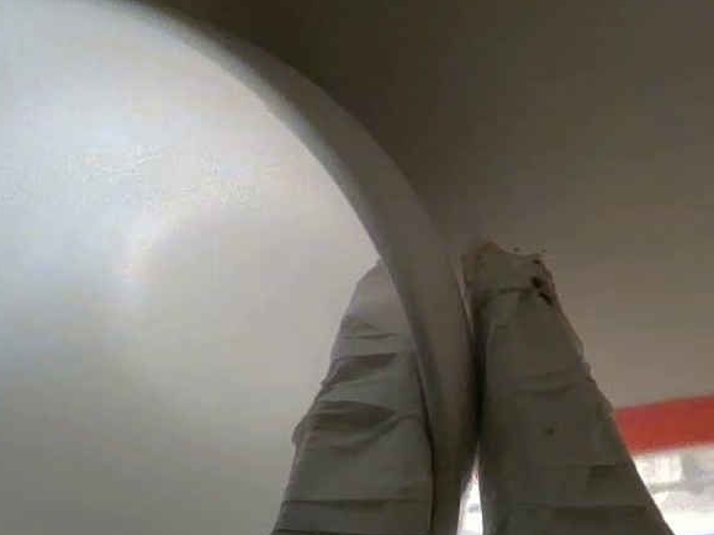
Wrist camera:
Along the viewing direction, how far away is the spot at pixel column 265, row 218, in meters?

0.160

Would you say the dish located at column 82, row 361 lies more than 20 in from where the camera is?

no

